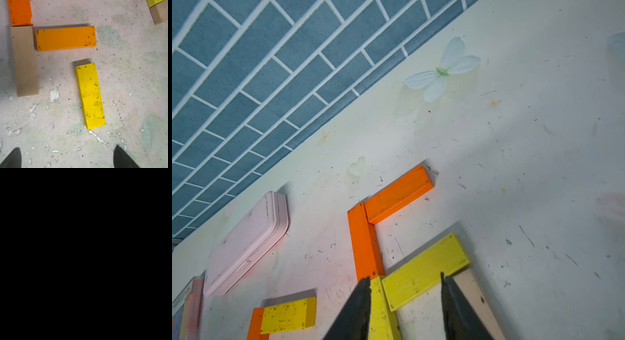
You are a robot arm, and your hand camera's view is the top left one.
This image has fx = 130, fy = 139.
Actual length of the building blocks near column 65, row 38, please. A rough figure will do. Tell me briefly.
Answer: That's around 87 millimeters.
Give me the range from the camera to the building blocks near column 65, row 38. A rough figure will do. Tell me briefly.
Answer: Close to 192 millimeters.
